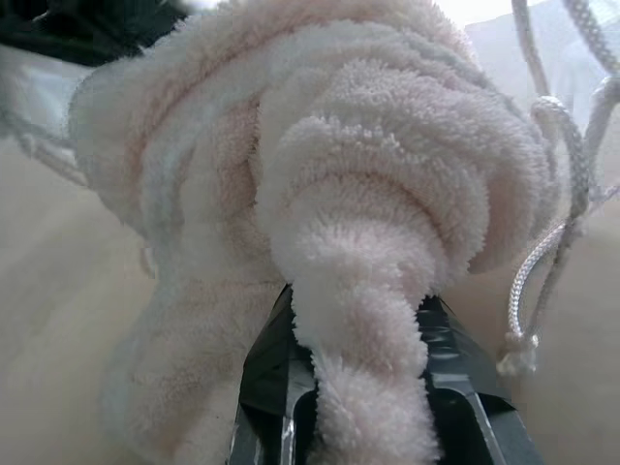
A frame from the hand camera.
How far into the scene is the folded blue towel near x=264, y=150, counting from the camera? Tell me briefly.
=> I can't answer that: there isn't a folded blue towel in the photo.
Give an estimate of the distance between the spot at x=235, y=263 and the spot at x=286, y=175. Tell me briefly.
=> The distance of the spot at x=235, y=263 from the spot at x=286, y=175 is about 39 millimeters.
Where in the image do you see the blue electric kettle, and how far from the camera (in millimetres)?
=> I can't answer that: there isn't a blue electric kettle in the photo.
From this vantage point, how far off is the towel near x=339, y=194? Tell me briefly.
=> In this image, the depth of the towel near x=339, y=194 is roughly 63 millimeters.
